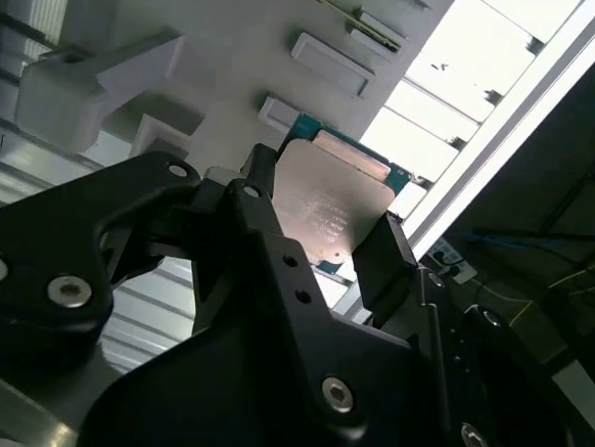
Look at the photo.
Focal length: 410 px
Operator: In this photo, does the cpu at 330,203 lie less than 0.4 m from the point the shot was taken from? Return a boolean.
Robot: True
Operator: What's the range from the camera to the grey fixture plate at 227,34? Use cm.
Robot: ~26.6 cm.
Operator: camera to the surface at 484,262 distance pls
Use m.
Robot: ~1.347 m.
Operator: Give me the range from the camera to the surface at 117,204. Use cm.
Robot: ~8.2 cm.
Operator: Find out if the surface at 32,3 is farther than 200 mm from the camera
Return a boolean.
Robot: True
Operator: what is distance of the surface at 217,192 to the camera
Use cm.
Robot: ~11.1 cm.
